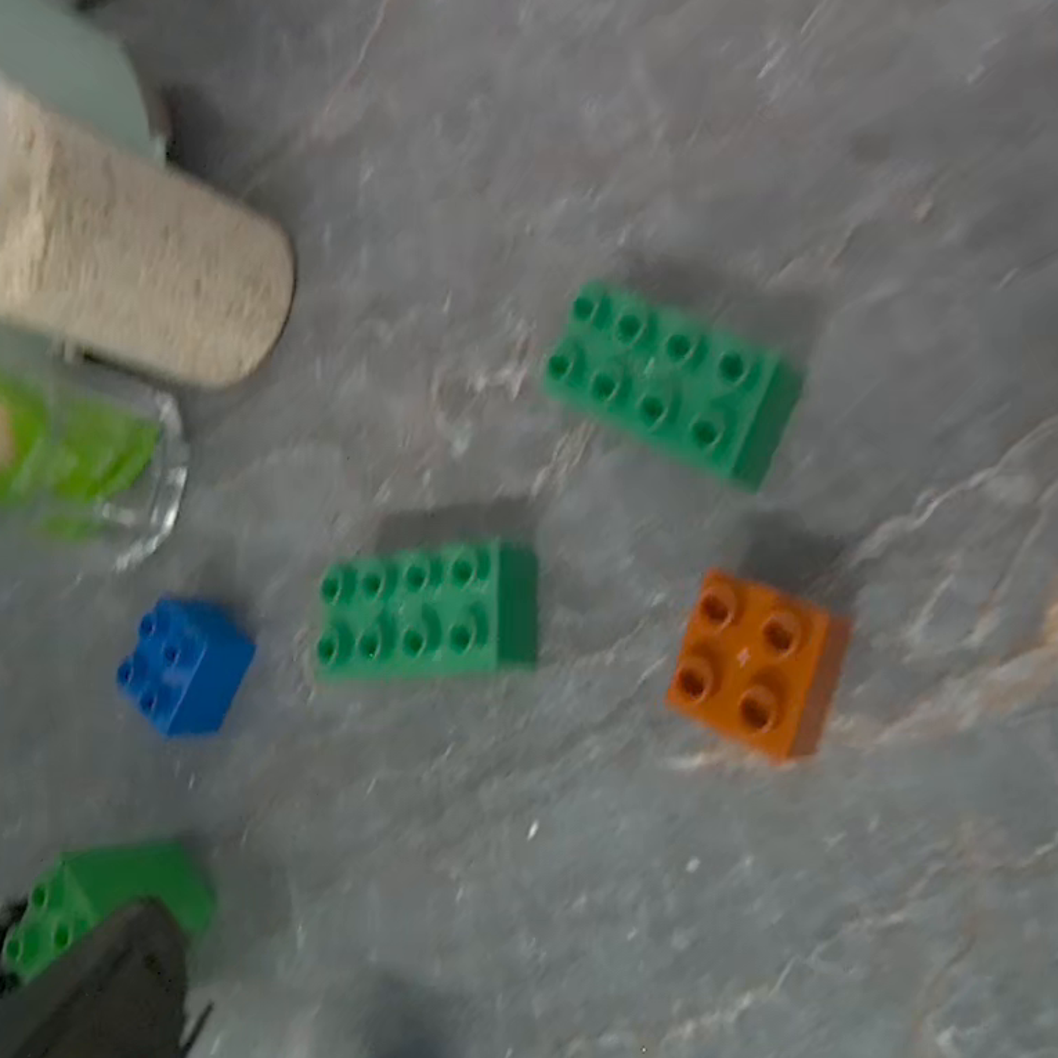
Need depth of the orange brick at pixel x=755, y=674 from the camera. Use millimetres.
about 208 mm
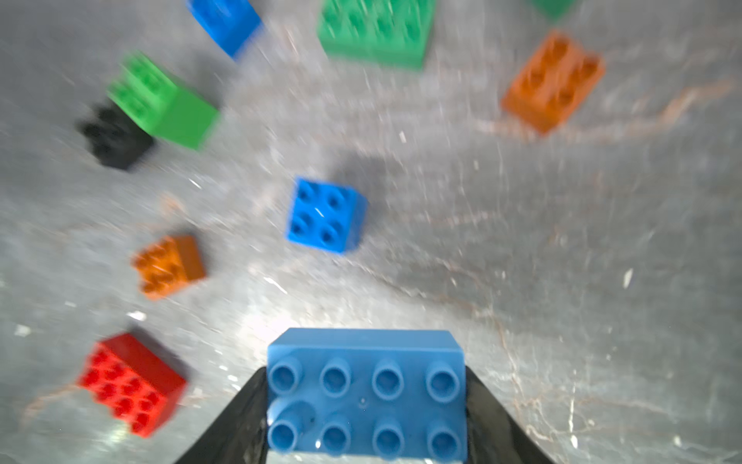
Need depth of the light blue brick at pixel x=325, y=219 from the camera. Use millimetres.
about 131 mm
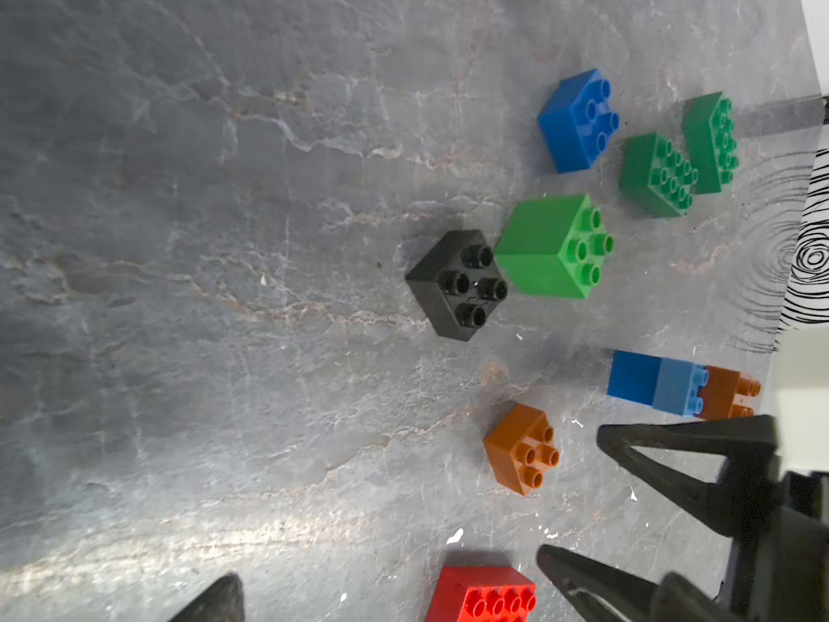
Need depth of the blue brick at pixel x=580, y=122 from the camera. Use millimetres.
about 203 mm
